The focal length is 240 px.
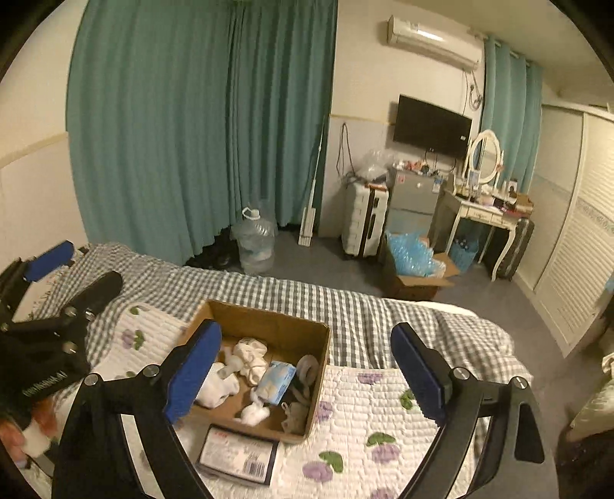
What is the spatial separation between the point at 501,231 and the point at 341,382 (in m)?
2.278

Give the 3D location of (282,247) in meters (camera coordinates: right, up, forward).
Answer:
(-0.208, 0.095, 2.063)

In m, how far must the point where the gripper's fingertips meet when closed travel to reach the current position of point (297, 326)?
0.252

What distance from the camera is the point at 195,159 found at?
1455mm

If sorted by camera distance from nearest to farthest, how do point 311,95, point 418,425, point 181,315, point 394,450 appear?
point 394,450 < point 418,425 < point 181,315 < point 311,95

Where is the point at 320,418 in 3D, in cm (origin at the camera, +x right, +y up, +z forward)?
(2.3, -26.8, 33.1)

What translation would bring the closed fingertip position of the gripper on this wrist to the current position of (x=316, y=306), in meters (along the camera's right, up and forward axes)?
(0.021, -0.072, 0.394)

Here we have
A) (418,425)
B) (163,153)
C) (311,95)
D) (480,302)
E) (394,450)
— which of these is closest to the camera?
(394,450)

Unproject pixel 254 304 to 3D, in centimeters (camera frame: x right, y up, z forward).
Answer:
(-11.8, -10.6, 52.0)

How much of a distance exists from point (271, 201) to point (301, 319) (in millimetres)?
1957

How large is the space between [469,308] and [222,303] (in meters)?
1.803

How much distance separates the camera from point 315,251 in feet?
6.683

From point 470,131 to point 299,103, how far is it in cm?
155.8

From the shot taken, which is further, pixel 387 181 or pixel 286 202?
pixel 286 202

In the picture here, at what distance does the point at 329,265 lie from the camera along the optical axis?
1.874m

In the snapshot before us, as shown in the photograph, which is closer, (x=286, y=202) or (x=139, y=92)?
(x=139, y=92)

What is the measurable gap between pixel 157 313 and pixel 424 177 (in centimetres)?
176.5

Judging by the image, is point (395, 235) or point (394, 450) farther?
point (395, 235)

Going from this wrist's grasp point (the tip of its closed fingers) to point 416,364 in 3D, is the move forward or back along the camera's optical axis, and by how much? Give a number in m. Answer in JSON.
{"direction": "back", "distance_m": 0.048}

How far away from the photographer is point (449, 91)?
4.548ft

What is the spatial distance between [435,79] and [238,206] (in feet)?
7.214

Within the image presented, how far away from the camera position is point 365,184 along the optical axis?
164.4 centimetres

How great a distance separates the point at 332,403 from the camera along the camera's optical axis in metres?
0.350

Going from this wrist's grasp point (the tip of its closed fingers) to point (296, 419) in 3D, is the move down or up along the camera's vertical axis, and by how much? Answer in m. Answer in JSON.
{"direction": "down", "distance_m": 0.212}

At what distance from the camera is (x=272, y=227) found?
1.718m

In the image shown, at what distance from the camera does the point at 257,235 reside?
5.240ft

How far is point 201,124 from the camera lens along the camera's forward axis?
55.34 inches
